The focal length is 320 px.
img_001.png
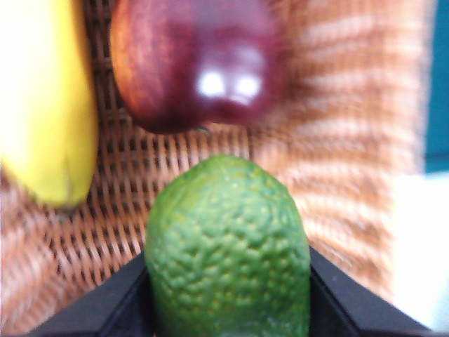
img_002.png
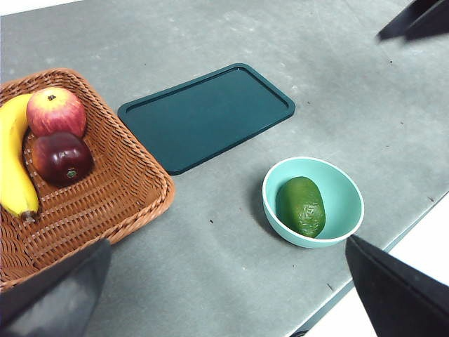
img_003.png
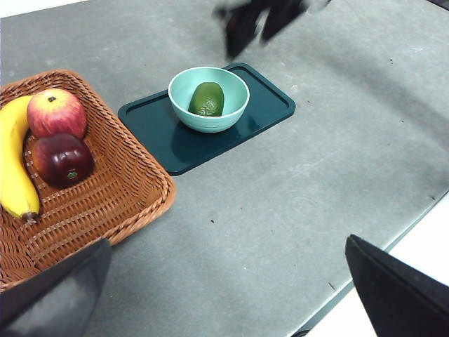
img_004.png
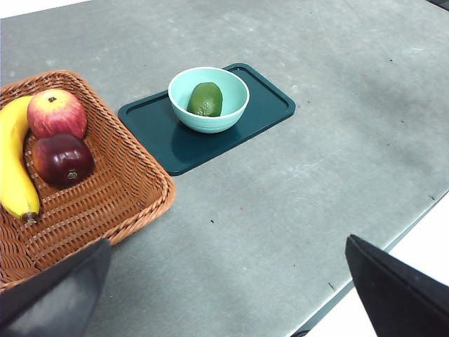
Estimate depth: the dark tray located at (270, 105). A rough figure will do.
Around 55cm.
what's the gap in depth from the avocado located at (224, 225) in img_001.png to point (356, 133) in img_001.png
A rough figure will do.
About 6cm further away.
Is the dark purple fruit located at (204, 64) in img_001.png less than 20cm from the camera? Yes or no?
Yes
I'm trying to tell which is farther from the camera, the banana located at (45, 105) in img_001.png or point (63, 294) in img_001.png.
Looks like point (63, 294) in img_001.png.
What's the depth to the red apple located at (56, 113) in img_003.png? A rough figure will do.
About 39cm.
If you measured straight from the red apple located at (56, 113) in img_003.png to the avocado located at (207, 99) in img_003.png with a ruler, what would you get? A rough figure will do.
I'd say 20cm.
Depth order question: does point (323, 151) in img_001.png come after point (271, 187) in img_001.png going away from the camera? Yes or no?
Yes
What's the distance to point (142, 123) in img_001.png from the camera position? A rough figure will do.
The camera is 12cm from point (142, 123) in img_001.png.
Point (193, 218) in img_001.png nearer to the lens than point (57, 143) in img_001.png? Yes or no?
Yes
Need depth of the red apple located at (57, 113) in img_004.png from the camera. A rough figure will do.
Close to 39cm.
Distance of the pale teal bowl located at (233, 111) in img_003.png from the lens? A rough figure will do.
Roughly 49cm from the viewpoint.
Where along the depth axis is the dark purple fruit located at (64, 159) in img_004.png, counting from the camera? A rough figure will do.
About 37cm.
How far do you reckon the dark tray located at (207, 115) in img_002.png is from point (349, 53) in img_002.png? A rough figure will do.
Just about 37cm.
